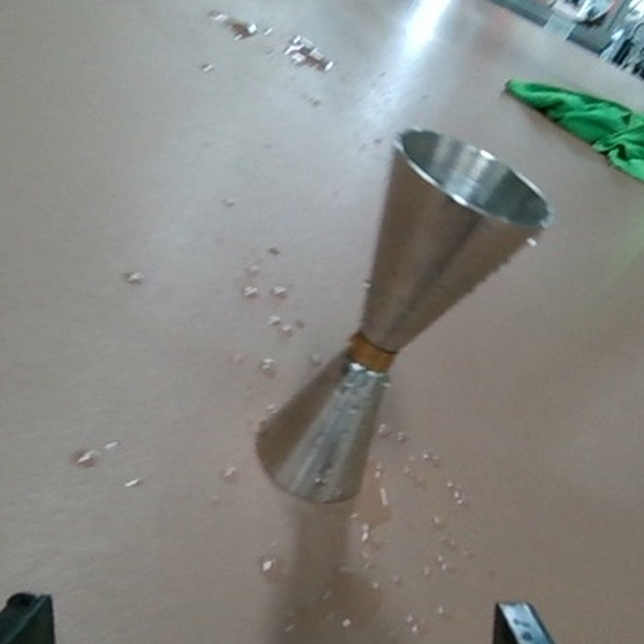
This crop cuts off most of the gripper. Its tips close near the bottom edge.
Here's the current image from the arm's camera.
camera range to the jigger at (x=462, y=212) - 185 mm
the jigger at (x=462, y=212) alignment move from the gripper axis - 45 mm right / 96 mm up
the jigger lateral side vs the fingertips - right
